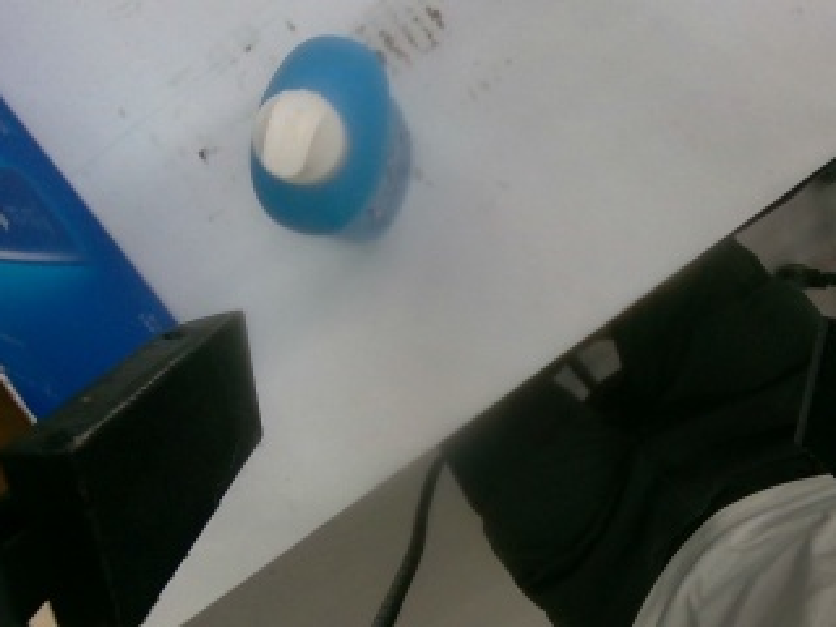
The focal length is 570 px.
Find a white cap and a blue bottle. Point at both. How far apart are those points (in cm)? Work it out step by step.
White cap: at (299, 124), depth ≈ 19.8 cm
Blue bottle: at (330, 147), depth ≈ 20.4 cm
Offset across the image ≈ 1.1 cm
Depth offset = 20.4 - 19.8 = 0.6 cm
Total distance = sqrt(offset across the image^2 + depth offset^2) = sqrt(1.1^2 + 0.6^2) = 1.3 cm
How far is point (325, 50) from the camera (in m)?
0.229
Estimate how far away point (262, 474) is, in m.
0.412
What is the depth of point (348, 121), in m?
0.214
